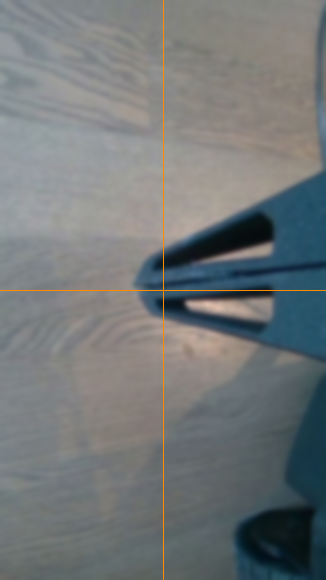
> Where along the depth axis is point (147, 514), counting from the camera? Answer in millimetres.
Estimated at 460 mm.
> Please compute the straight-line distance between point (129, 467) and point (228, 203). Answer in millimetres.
Just about 358 mm.
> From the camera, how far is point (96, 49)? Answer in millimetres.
It's roughly 458 mm from the lens.
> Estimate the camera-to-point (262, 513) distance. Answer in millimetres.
Close to 507 mm.
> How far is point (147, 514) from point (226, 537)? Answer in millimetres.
They're about 130 mm apart.
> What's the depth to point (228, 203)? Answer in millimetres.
About 515 mm.
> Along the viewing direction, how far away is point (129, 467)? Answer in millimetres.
Roughly 453 mm.
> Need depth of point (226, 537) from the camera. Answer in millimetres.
Approximately 502 mm.
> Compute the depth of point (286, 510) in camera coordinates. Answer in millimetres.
517 mm, roughly.
